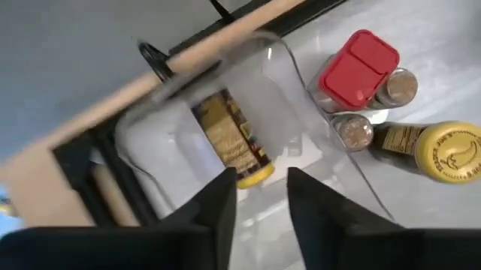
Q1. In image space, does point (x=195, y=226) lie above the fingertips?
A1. No.

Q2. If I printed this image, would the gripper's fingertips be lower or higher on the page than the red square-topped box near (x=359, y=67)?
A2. In the image, the gripper's fingertips appear lower than the red square-topped box near (x=359, y=67).

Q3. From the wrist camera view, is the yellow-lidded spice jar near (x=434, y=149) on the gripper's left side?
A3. no

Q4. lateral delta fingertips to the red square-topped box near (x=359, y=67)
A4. For the fingers to line up with the red square-topped box near (x=359, y=67), the hand should shift 92 millimetres to the right.

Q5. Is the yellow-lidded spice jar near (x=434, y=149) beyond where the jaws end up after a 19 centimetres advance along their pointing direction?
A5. no

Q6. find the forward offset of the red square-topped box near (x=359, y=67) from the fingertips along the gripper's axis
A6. The red square-topped box near (x=359, y=67) lies ahead of the gripper tips, along the gripper axis, by 124 millimetres.

